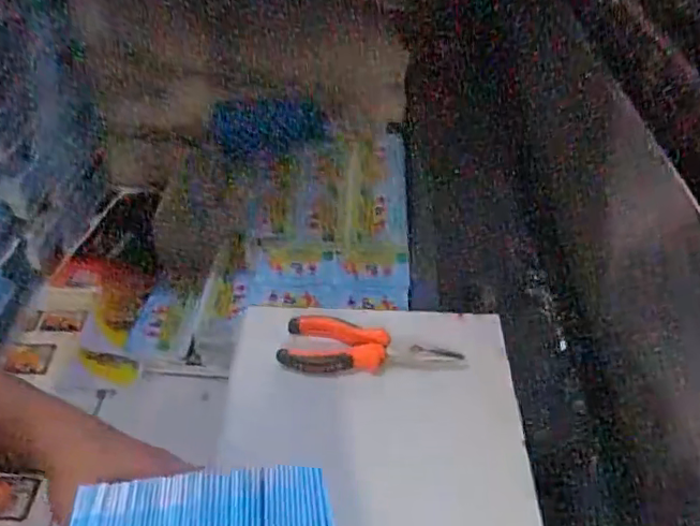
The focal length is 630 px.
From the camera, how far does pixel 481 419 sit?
0.57 m

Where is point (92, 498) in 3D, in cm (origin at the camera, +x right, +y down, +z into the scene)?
(-14.2, 13.0, 34.6)

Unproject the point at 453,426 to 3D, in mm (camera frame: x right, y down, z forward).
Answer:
(96, 152, 579)

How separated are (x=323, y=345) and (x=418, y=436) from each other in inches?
4.85

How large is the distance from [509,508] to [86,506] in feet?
1.29

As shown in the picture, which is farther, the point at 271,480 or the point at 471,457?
the point at 471,457

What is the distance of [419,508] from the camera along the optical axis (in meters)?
0.61

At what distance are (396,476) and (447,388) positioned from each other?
111 mm

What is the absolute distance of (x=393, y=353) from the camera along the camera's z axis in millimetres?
560

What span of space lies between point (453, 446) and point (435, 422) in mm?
33

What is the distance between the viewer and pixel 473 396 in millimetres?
560

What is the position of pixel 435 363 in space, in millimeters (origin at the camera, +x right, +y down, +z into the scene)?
(76, 89, 556)

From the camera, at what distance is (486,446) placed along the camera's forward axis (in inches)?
22.63

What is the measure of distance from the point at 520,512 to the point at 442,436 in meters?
0.10

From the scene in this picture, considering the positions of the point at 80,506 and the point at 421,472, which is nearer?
the point at 80,506

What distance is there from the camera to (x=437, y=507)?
60.6 centimetres

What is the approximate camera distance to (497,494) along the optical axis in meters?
0.59

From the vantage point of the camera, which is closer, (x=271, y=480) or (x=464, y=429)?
(x=271, y=480)

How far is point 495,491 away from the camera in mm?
586

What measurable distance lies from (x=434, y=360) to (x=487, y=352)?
0.154 feet

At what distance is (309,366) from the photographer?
0.56 metres
